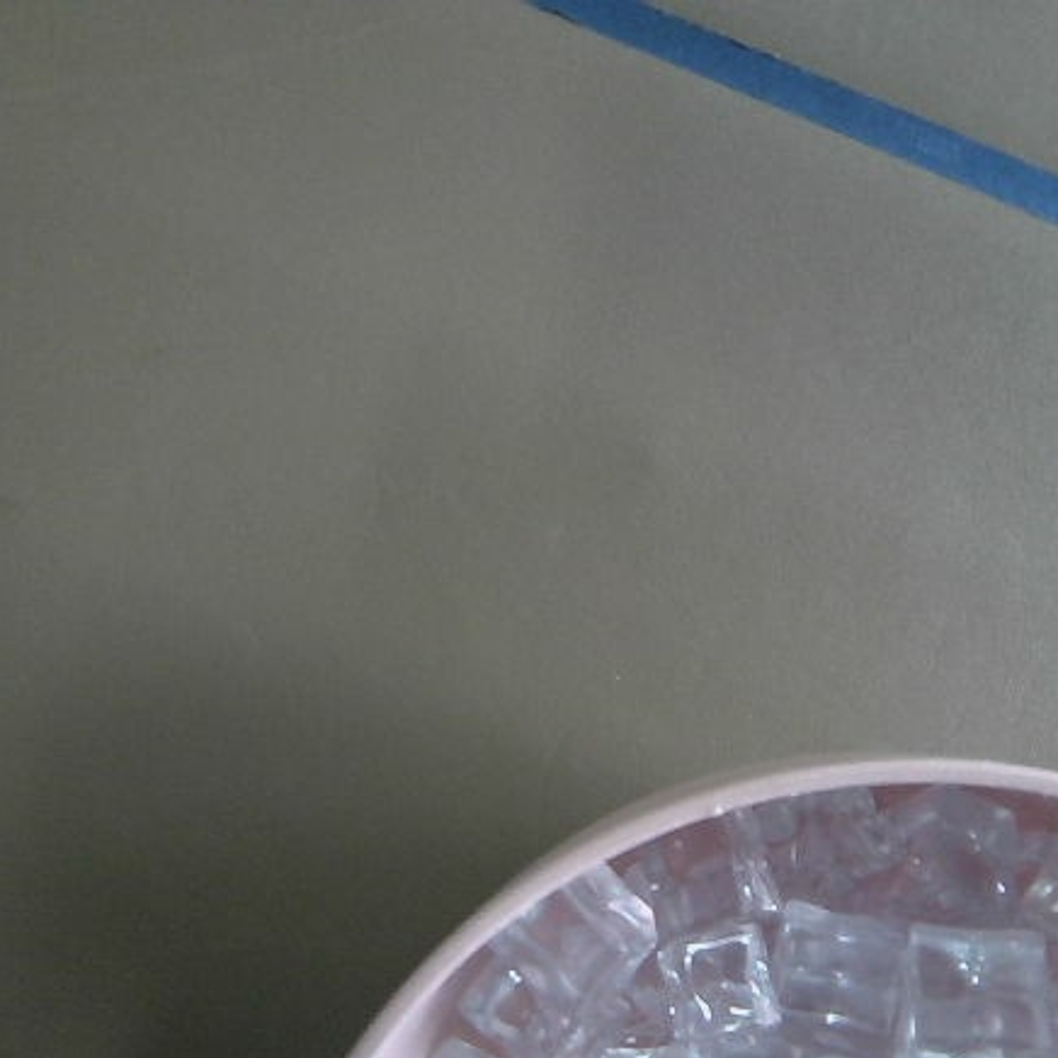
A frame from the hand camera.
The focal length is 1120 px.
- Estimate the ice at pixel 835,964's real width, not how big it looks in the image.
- About 24 mm across.
